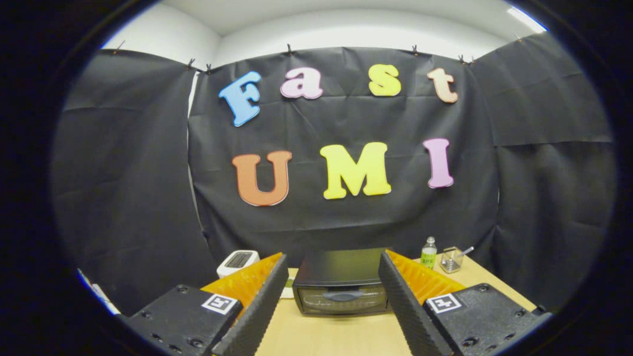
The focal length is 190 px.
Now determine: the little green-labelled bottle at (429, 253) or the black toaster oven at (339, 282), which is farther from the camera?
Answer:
The little green-labelled bottle
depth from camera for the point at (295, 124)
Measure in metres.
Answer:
0.991 metres
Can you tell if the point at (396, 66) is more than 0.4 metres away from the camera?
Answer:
Yes
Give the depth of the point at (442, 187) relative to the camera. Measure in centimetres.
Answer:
89.4 centimetres
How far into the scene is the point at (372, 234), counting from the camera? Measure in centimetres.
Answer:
90.2 centimetres
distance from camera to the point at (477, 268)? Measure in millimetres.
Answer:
506 millimetres
